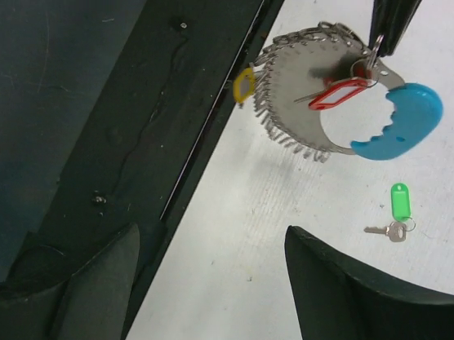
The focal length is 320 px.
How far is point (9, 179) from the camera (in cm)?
39.1
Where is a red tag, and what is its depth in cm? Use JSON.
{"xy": [340, 91], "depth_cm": 20.0}
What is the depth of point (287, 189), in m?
0.402
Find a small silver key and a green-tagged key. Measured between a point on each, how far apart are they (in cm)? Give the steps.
Small silver key: at (396, 231), depth ≈ 40.2 cm
Green-tagged key: at (400, 196), depth ≈ 40.4 cm
Difference across the image ≈ 4.5 cm
Depth difference = 40.4 − 40.2 = 0.2 cm
Total distance = √(difference across the image² + depth difference²) = √(4.5² + 0.2²) = 4.5 cm
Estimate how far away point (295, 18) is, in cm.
41.5
